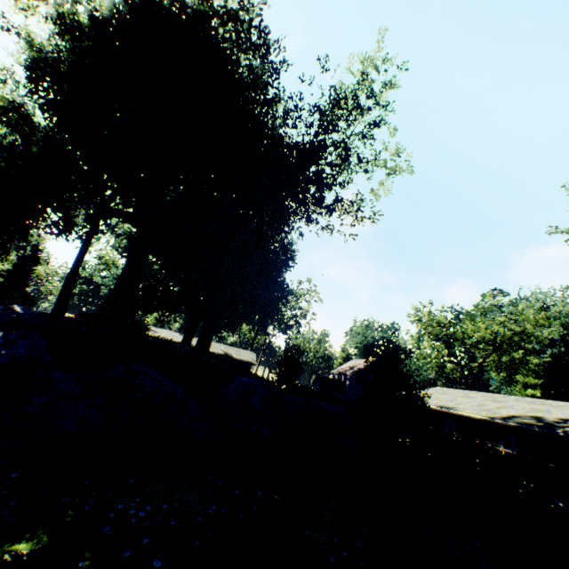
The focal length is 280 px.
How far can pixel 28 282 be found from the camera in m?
61.2

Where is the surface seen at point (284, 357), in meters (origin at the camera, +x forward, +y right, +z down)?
(38.06, -0.06, 9.81)

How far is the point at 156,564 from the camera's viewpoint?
4.01m

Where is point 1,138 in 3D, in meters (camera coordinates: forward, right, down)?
(29.97, -29.83, -15.41)

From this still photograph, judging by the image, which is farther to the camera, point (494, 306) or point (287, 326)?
point (494, 306)

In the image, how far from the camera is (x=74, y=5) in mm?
20719

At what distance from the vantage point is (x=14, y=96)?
25969 millimetres

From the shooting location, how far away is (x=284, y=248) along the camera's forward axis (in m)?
36.7

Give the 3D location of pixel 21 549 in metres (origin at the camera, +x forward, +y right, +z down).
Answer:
(3.74, -3.46, 3.49)

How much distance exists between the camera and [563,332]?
180ft

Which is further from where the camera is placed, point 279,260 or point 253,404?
point 279,260

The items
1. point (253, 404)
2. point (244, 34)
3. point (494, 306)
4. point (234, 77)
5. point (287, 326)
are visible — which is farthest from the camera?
point (494, 306)

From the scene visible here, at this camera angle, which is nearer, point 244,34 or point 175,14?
point 175,14

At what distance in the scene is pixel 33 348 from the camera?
9.18 metres

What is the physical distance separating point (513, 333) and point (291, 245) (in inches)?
1319

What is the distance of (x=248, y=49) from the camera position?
811 inches

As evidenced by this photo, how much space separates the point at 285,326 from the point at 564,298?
56673mm

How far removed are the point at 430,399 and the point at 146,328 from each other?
80.9ft

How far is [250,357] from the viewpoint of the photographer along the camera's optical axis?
5012cm

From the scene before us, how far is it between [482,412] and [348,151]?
770 inches

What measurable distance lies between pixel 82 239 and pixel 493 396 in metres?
42.0

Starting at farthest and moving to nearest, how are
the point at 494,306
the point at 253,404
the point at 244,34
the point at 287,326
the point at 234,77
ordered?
the point at 494,306
the point at 287,326
the point at 244,34
the point at 234,77
the point at 253,404

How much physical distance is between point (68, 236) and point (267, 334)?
1617 inches
